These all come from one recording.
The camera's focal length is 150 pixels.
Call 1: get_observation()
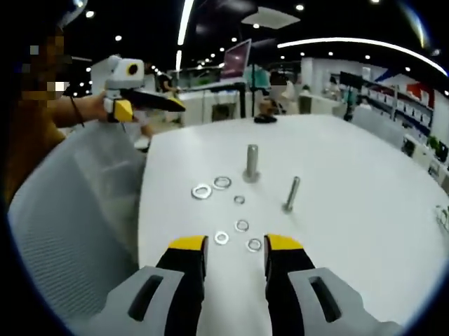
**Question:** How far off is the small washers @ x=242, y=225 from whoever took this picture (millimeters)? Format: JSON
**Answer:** {"answer_mm": 190}

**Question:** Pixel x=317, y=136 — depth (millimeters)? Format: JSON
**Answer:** {"answer_mm": 473}

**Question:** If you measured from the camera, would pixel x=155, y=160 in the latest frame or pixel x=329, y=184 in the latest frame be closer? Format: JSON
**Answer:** {"answer": "pixel x=329, y=184 in the latest frame"}

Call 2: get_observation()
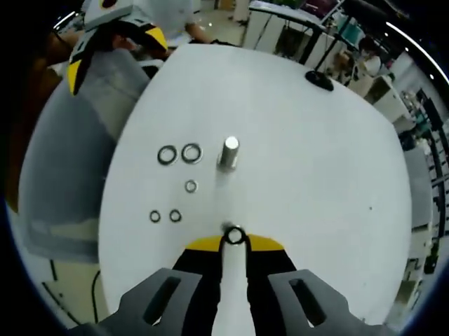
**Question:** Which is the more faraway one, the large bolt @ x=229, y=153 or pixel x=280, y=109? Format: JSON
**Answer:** {"answer": "pixel x=280, y=109"}

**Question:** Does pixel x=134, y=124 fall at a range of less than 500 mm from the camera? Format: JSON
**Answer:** {"answer": true}

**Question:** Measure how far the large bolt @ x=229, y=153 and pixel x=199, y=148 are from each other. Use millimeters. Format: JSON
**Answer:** {"answer_mm": 75}

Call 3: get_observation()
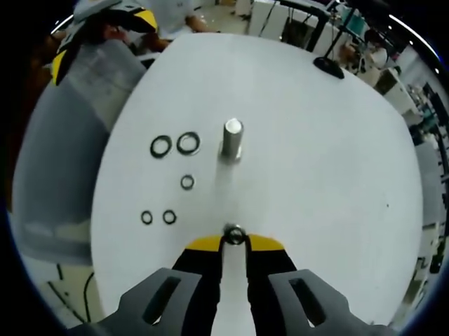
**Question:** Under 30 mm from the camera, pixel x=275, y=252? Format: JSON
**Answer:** {"answer": false}

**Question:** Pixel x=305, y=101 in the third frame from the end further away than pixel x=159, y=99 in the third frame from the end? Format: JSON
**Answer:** {"answer": true}

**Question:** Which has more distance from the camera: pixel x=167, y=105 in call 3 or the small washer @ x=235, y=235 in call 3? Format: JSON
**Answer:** {"answer": "pixel x=167, y=105 in call 3"}

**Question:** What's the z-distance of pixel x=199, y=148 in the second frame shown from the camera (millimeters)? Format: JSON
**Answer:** {"answer_mm": 234}

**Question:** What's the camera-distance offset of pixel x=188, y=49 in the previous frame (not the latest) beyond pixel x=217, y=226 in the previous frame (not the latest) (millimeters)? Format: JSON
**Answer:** {"answer_mm": 137}

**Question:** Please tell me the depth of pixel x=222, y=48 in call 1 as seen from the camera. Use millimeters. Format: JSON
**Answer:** {"answer_mm": 3586}

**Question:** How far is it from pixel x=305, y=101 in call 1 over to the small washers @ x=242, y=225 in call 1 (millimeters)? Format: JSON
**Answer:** {"answer_mm": 3284}

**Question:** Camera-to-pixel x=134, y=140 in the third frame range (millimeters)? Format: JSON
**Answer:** {"answer_mm": 193}

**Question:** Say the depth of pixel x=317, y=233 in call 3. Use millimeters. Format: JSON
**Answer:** {"answer_mm": 168}

